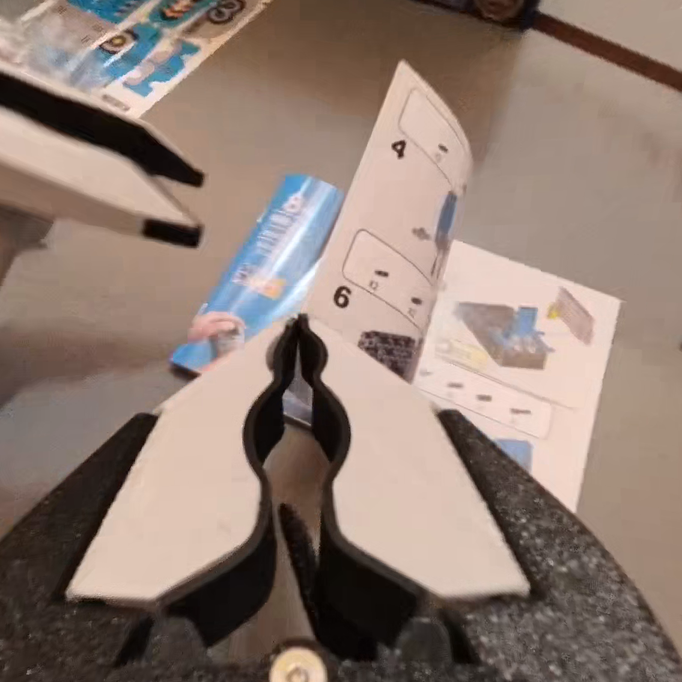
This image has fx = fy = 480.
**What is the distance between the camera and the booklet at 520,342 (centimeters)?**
Approx. 24.6cm.

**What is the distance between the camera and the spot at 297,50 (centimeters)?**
Approx. 33.4cm.

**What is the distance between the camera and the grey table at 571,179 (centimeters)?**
Approx. 29.8cm.

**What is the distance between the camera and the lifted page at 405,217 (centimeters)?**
Approx. 16.4cm.

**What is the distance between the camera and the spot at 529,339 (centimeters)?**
Approx. 24.7cm.

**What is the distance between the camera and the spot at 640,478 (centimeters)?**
Approx. 21.9cm.

